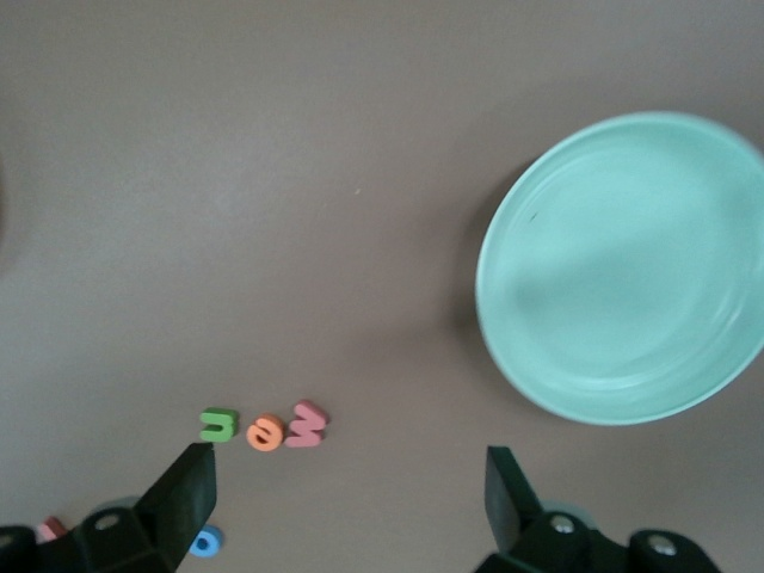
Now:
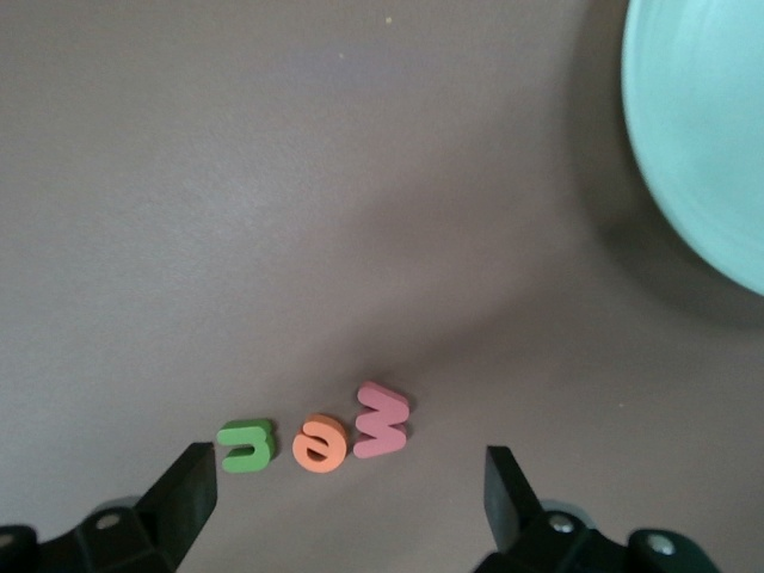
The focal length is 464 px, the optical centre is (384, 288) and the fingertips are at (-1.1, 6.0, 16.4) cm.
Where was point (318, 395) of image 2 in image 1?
[268, 401]
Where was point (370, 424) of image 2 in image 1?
[298, 427]
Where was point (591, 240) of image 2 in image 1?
[449, 325]
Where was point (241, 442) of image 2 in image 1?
[215, 423]
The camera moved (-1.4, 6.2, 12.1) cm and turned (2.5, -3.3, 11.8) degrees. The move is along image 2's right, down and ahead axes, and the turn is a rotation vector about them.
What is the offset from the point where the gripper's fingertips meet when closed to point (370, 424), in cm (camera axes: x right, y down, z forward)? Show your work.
Match in image 1: (298, 427)
Lens distortion: small
Corrected for the turn = (298, 427) rotated by (-2.5, 3.3, -11.8) degrees = (357, 460)
Disparity in y = 460 - 424 = 36 px
Pixels from centre = 460 - 288 = 172 px
Depth = (focal length * move down - pixels from centre * move ahead) / disparity = (464 * 6.2 - 172 * 12.1) / 36 = (2876.8 - 2081.2) / 36 = 795.6 / 36 = 22.1 cm
Right of the camera = (x - centre x) * depth / focal length = (370 - 384) * 22.1 / 464 = -0.7 cm
Down from the camera = (y - centre y) * depth / focal length = (424 - 288) * 22.1 / 464 = 6.5 cm
Offset = (right, down, depth) - fingertips = (-0.7, 6.5, 22.1) - (-1.1, 6.0, 16.4) = (0.4, 0.5, 5.7) cm
Would closing now pinch that exact spot? no
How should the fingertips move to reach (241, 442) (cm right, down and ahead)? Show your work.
Match in image 1: (215, 423)
Lens distortion: small, but there's too little parallax to triangulate reliably
Depth ≈ 21.8 cm
Right of the camera = (x - centre x) * depth / focal length = (241 - 384) * 21.8 / 464 = -6.7 cm
Down from the camera = (y - centre y) * depth / focal length = (442 - 288) * 21.8 / 464 = 7.2 cm
Offset = (right, down, depth) - fingertips = (-6.7, 7.2, 21.8) - (-1.1, 6.0, 16.4) = (-5.6, 1.2, 5.4) cm
Would closing now pinch that exact spot? no
